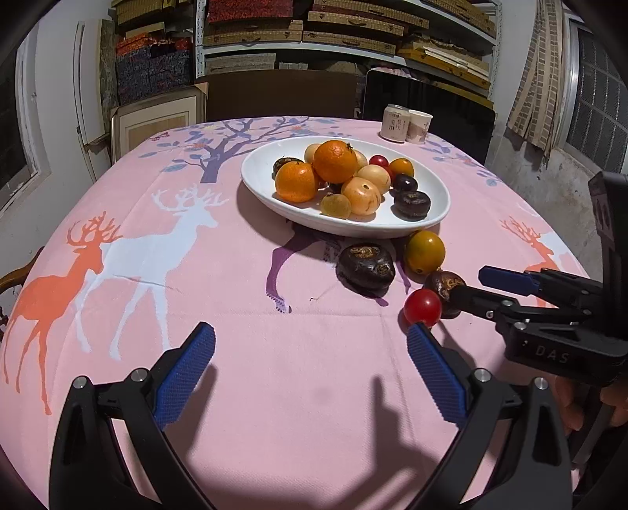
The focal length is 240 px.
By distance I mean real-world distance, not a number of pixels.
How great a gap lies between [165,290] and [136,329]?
42 mm

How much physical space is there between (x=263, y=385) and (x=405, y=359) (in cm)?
9.6

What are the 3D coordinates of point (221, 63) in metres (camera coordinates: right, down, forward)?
(-0.495, -1.084, 0.947)

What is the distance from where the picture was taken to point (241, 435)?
0.340ft

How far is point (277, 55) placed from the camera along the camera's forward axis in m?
0.982

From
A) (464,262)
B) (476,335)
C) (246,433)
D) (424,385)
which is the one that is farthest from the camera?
(464,262)

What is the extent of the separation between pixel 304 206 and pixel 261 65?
1285 mm

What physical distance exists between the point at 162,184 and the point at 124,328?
0.753 ft

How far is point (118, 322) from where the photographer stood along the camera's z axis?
0.453ft

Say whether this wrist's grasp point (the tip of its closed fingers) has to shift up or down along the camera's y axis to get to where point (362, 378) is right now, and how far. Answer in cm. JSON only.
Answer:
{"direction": "down", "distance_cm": 4.1}

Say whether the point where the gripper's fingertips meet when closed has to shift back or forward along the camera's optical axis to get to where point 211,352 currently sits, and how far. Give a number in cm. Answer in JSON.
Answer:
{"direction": "back", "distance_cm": 2.5}

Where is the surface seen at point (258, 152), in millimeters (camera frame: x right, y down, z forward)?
(-70, -143, 299)

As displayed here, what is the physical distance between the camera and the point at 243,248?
213 mm

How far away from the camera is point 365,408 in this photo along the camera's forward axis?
122 millimetres

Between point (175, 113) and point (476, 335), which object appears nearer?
point (476, 335)

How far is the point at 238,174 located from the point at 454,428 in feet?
1.195

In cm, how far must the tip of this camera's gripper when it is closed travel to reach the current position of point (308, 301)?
4.7

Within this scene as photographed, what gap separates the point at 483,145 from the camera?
1.269 meters

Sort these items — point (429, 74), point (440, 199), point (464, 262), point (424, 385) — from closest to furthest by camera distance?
point (424, 385), point (464, 262), point (440, 199), point (429, 74)

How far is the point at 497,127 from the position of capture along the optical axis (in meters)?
1.168

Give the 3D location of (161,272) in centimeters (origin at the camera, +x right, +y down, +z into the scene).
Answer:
(-12.8, 1.2, 18.0)

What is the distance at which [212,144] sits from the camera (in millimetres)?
409

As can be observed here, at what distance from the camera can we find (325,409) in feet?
0.396

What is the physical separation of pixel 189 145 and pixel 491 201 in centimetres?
59.5

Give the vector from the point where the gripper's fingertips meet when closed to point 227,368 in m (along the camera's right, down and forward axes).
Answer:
(-0.051, 0.034, 0.002)

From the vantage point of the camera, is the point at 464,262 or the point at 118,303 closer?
the point at 118,303

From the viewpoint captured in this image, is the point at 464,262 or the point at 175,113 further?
the point at 175,113
